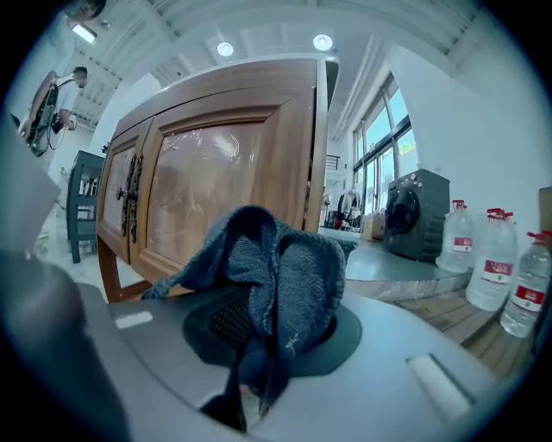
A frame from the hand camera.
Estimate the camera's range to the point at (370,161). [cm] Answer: Its depth is about 355 cm.
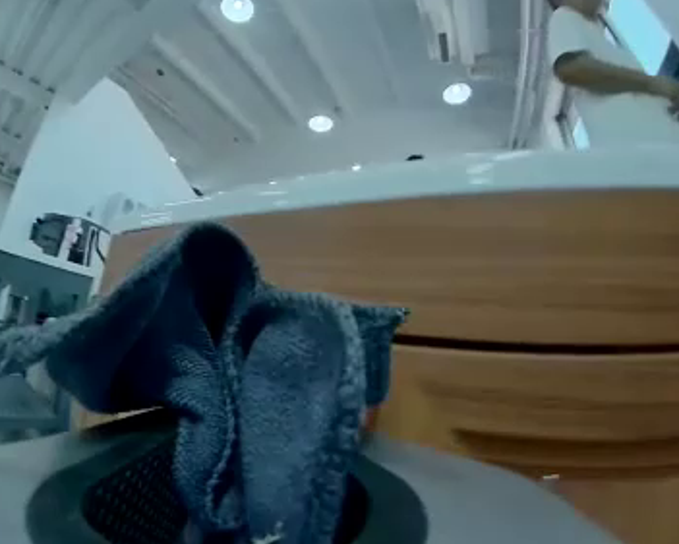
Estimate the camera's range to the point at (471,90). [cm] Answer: Its depth is about 561 cm.
